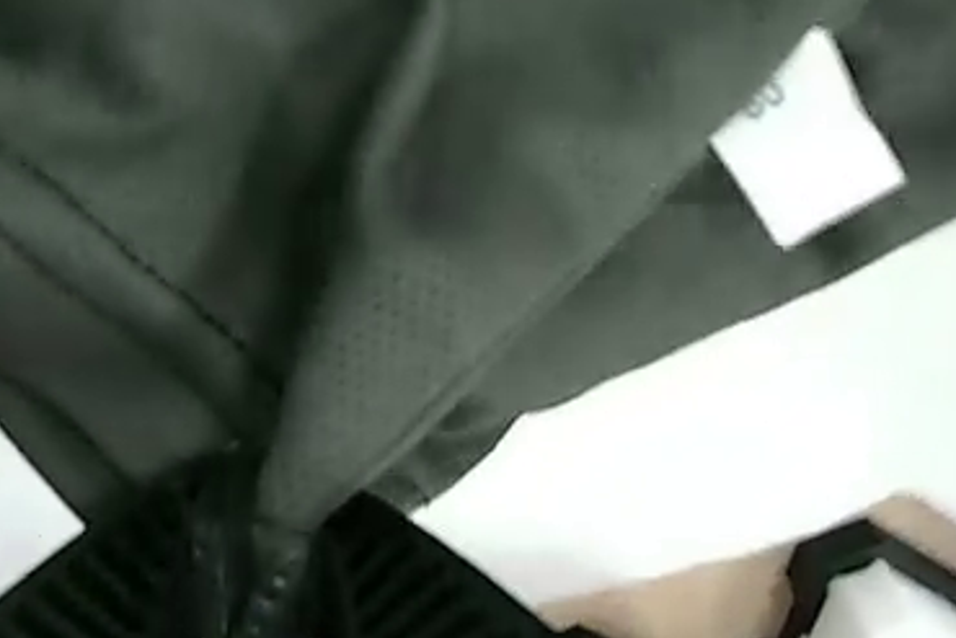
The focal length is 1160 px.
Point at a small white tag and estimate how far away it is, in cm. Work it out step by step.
Location: (804, 148)
Opposite edges: (734, 175), (861, 106)
Size in pixels = √((861 − 734)² + (175 − 106)²) = 145 px
Real size ≈ 1.9 cm
Distance from the camera = focal length × real size / size in pixels = 1160 × 1.9 / 145 = 15.2 cm
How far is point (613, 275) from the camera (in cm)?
16.7
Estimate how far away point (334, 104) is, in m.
0.152
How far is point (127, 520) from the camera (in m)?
0.119
